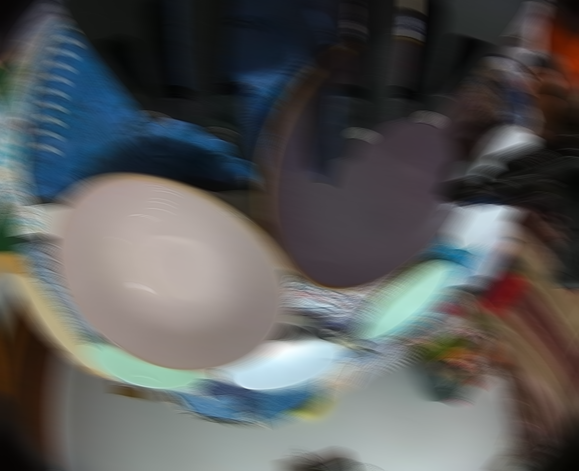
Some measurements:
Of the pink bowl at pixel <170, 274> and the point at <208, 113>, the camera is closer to the point at <208, 113>.
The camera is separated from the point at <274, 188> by 11.4 cm.
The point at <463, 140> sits 13.6 cm from the camera.
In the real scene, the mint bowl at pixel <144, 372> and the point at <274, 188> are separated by 30.0 cm, point to point.
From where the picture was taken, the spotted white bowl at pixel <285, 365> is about 27.4 cm away.
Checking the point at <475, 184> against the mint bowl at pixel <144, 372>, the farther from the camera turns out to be the mint bowl at pixel <144, 372>.
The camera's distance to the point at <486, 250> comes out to 60.3 cm.
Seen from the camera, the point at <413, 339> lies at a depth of 88.1 cm.
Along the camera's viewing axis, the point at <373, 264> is 18.1 cm out.
